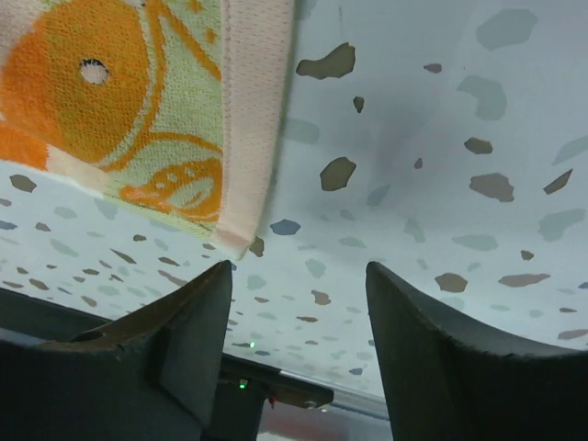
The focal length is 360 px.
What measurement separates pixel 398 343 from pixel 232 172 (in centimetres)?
9.4

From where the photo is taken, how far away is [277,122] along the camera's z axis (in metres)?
0.131

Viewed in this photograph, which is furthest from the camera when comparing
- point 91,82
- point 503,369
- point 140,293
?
point 140,293

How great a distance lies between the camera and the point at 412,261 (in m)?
0.188

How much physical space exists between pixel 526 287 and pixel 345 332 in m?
0.128

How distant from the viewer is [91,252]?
0.237 m

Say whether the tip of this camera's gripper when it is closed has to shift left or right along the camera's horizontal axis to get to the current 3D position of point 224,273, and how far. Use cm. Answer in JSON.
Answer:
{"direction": "left", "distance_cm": 2.7}

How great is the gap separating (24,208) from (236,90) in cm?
16.8

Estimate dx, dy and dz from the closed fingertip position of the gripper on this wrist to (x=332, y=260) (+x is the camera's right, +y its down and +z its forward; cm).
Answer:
(1.8, 0.1, 5.0)

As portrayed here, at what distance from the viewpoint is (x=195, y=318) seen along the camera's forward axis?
0.327 feet

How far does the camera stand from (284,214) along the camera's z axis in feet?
0.574

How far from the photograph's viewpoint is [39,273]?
0.277 meters

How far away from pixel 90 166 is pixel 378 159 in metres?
0.124

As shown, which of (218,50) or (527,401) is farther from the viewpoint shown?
(218,50)

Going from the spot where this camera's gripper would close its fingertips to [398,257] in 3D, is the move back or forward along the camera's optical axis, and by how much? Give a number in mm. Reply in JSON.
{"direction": "forward", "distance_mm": 37}

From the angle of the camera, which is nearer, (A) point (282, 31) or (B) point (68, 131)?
(A) point (282, 31)

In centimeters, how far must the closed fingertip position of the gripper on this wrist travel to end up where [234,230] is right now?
5.0

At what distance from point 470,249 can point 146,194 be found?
6.15 inches

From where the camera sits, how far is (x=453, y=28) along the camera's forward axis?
0.326 ft

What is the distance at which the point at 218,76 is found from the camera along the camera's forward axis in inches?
4.70

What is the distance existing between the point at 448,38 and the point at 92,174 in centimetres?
15.4

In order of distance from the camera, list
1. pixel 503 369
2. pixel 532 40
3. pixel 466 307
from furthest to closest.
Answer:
pixel 466 307, pixel 532 40, pixel 503 369

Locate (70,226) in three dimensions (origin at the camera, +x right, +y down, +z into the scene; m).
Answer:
(-0.139, 0.000, 0.216)

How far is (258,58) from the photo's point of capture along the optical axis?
0.368ft

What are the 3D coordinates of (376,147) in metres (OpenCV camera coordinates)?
(0.028, -0.029, 0.135)

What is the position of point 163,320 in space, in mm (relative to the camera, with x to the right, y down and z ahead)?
(-33, 22, 86)

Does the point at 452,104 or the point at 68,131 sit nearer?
the point at 452,104
